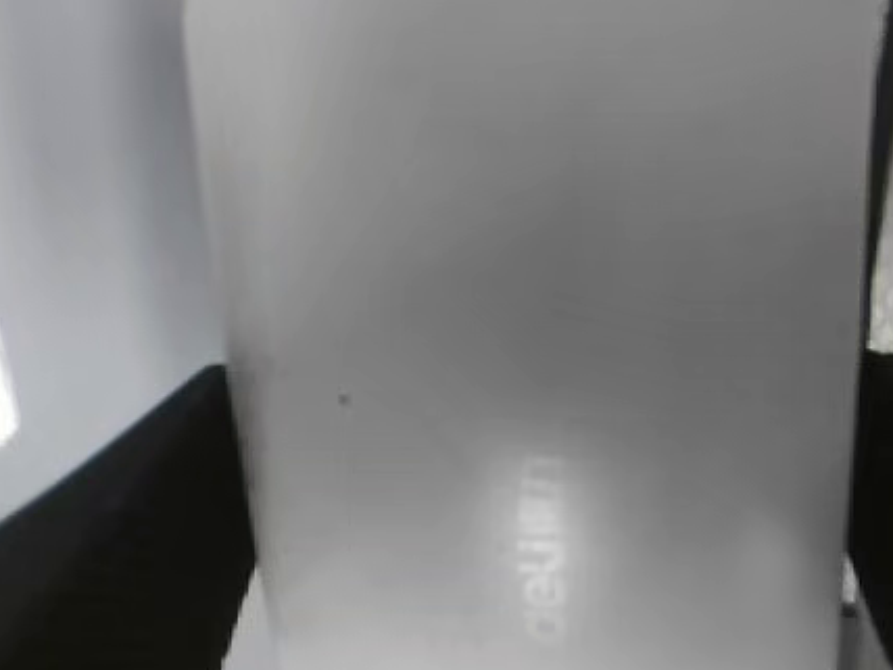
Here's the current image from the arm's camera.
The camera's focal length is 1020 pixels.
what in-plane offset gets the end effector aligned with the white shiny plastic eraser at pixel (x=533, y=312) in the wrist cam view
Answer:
Left 0.2 cm, then up 2.5 cm.
